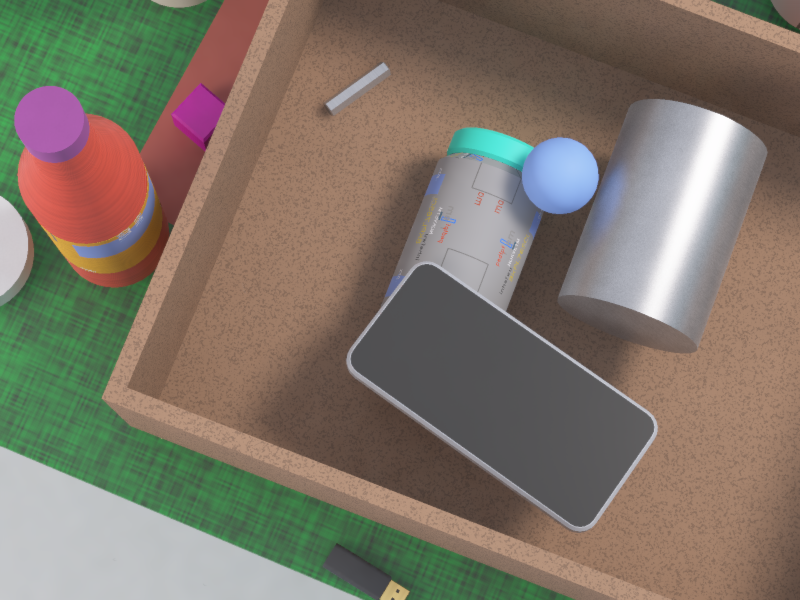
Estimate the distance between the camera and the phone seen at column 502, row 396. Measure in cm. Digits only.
91
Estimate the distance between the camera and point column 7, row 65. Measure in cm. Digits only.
101
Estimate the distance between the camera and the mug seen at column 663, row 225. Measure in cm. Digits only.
90
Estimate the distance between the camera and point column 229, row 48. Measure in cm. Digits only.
102
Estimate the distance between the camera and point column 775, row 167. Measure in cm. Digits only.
101
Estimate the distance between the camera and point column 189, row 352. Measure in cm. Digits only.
98
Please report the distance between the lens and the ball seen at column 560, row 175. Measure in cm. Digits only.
91
